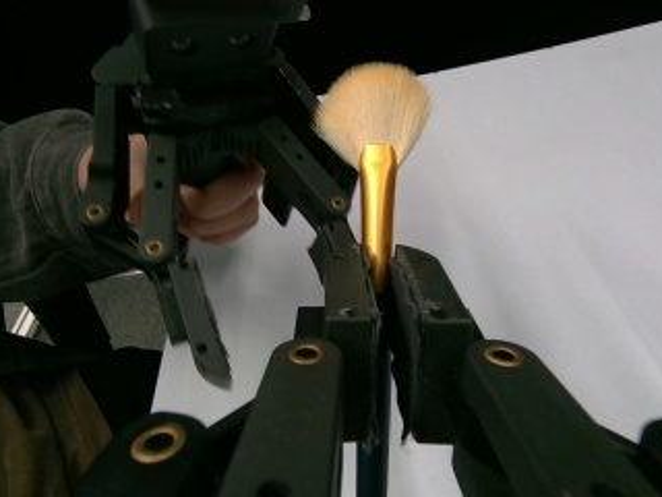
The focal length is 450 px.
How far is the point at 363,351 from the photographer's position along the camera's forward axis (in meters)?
0.07

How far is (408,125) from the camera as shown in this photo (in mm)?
90

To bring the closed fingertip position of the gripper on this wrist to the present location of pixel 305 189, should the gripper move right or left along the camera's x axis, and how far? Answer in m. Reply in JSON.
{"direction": "left", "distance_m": 0.019}

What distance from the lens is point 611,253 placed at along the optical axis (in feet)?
0.92

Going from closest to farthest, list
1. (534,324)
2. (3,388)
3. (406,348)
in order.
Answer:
(406,348)
(534,324)
(3,388)

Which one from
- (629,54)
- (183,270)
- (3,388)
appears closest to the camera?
(183,270)

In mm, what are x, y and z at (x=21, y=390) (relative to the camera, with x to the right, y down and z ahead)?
(-249, 114, 361)

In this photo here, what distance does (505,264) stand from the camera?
0.955 feet

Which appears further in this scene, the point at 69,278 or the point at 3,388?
the point at 3,388

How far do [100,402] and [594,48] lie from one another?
1.934 ft

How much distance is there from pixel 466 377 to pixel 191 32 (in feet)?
0.48

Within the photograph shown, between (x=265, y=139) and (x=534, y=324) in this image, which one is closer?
(x=265, y=139)

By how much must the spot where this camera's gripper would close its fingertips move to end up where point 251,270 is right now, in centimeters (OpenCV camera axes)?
(-6.8, 1.0, 22.2)

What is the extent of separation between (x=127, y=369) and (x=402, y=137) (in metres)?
0.41

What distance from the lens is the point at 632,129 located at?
0.36 m

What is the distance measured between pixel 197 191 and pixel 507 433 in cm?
18.8

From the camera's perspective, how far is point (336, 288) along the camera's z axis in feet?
0.27

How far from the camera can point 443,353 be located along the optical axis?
0.231 ft

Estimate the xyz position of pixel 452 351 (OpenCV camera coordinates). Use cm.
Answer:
(1.9, 1.6, 7.0)

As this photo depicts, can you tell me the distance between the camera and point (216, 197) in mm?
218

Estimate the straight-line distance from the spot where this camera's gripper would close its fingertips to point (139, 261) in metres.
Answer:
0.08

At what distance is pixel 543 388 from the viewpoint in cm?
6.0

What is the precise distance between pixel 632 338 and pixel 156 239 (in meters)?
0.24

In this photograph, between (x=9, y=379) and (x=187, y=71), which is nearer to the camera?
(x=187, y=71)

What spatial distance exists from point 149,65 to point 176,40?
1.5 cm

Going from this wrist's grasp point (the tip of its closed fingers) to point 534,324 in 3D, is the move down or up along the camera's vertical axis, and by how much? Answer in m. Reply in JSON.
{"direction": "down", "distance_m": 0.037}

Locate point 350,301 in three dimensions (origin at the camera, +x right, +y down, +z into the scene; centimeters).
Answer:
(0.3, 0.9, 7.7)
